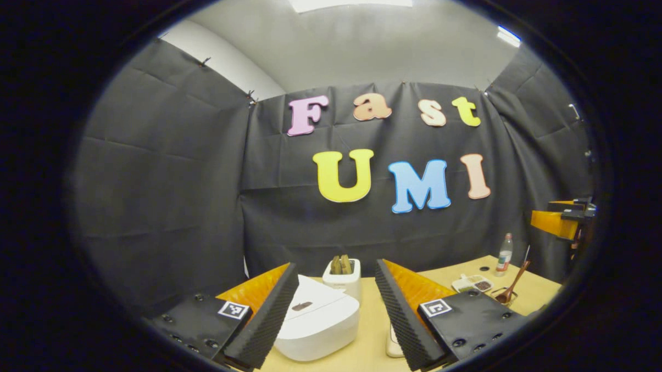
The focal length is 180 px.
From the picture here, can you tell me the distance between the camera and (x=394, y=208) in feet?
3.059

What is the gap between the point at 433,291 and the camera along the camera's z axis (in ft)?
0.263

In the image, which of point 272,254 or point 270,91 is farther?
point 270,91

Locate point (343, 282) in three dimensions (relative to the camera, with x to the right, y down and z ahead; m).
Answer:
(0.042, 0.373, 0.511)

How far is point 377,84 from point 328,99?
41.5 centimetres

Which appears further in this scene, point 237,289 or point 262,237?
point 262,237

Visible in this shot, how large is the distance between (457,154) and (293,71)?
9.057 ft

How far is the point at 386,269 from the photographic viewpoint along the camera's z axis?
125mm

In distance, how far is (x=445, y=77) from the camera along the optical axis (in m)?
1.698

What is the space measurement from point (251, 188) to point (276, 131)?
0.499m

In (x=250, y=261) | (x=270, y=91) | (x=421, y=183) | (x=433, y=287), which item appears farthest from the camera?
(x=270, y=91)

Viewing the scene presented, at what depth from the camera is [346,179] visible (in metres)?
1.023

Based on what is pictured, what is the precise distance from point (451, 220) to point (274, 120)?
1448 millimetres

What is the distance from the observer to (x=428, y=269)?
2.659ft

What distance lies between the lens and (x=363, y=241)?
937 mm

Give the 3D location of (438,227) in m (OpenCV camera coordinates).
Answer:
(0.618, 0.272, 0.845)

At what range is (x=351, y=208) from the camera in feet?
3.222

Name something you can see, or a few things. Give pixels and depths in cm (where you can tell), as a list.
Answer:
- chopstick holder [502,297]
- small bottle [504,255]
- divided dish [473,283]
- white rice cooker [318,322]
- white toaster [344,278]: 53.4 cm
- wooden table [365,350]
